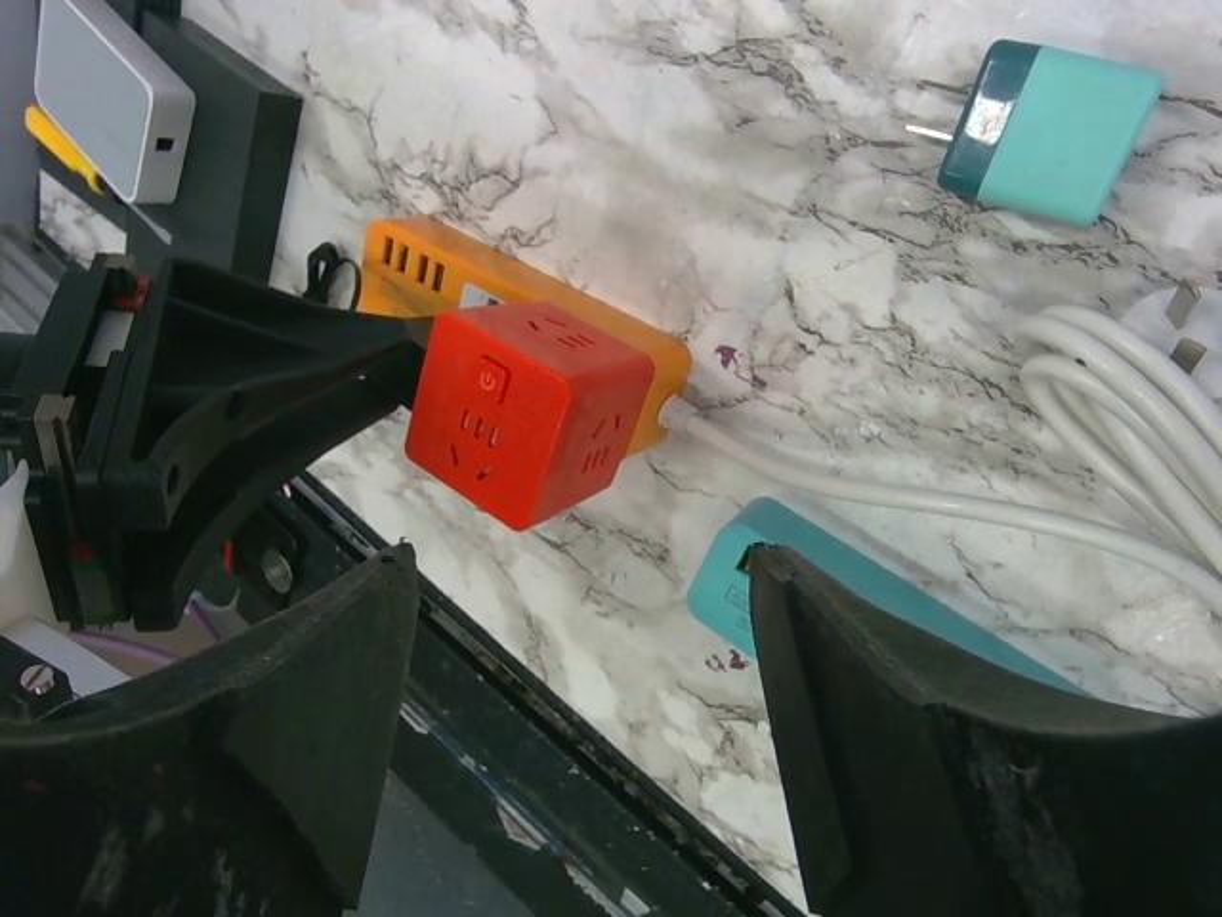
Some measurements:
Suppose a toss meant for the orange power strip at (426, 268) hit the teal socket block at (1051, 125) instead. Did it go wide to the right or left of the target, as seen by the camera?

Right.

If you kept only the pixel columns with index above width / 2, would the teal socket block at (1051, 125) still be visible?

Yes.

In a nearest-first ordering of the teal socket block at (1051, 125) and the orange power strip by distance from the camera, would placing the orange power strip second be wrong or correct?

Correct.

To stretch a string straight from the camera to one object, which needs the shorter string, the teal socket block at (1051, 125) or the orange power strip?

The teal socket block.

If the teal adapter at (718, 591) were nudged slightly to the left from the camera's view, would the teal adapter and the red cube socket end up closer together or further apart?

Closer together.

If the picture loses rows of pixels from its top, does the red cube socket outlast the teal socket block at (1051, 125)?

Yes.

